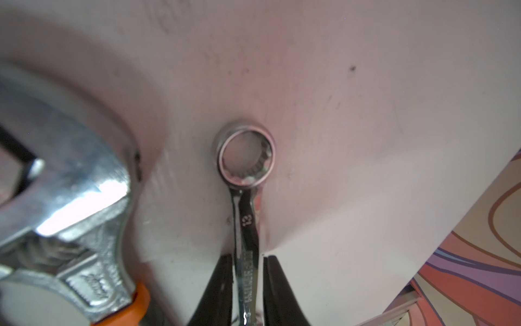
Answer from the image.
Question: In this image, how far are the gripper's fingertips from the small wrench @ column 245, row 181? Answer in centimeters. Leave out the unit.
Answer: 5.1

